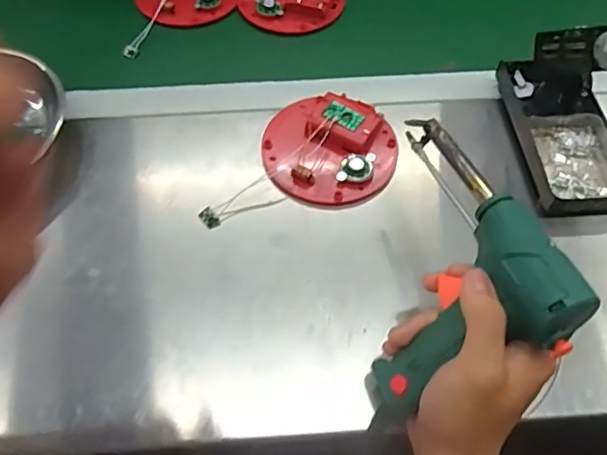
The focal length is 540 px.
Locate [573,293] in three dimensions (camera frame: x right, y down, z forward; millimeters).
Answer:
(147, 36, 297)

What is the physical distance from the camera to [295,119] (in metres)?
0.508

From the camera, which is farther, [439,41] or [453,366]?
[439,41]

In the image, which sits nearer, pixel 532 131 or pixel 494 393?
pixel 494 393

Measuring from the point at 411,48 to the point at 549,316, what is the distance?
77.6cm

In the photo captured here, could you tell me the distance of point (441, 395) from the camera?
323 millimetres

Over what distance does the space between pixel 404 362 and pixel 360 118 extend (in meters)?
0.229

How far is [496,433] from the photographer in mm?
324

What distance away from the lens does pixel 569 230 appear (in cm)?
46.0

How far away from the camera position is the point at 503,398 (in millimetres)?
314

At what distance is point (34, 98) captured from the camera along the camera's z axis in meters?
0.494

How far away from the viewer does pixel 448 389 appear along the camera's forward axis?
0.319 meters

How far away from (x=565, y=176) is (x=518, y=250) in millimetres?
195

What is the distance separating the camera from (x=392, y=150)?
490mm

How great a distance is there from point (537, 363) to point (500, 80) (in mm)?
309

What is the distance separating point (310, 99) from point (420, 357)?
10.93 inches

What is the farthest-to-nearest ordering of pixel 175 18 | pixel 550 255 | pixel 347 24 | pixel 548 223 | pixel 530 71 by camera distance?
1. pixel 347 24
2. pixel 175 18
3. pixel 530 71
4. pixel 548 223
5. pixel 550 255

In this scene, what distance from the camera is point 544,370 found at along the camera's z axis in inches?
12.78

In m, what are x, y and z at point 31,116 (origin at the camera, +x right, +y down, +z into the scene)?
(-0.263, -0.108, 0.511)

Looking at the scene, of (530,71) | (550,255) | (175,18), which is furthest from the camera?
(175,18)

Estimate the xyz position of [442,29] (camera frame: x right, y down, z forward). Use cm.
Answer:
(24.6, -35.1, 93.6)

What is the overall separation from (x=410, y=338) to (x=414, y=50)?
745 mm

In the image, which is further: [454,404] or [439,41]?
[439,41]
